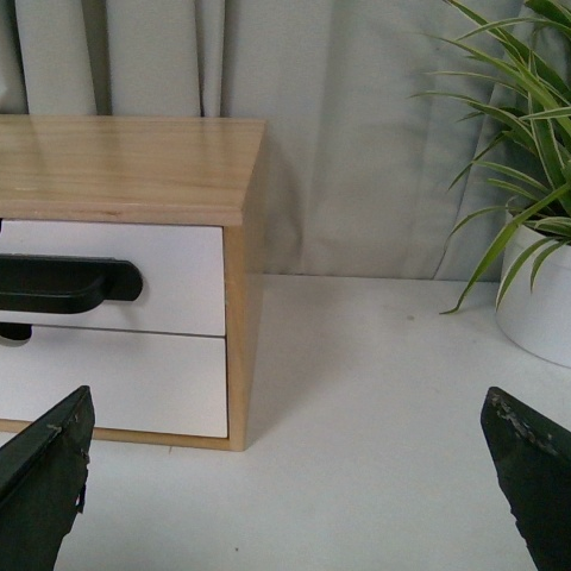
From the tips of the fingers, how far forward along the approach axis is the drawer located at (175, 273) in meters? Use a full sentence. For the fingertips to be even with the drawer located at (175, 273), the arm must advance 0.185 metres.
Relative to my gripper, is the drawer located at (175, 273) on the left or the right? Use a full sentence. Relative to the gripper, the drawer located at (175, 273) is on the left.
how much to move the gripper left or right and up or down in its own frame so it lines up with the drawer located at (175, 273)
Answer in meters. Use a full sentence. The sideways and vertical offset from the gripper's axis to the drawer located at (175, 273) is 0.049 metres to the left and 0.068 metres down.
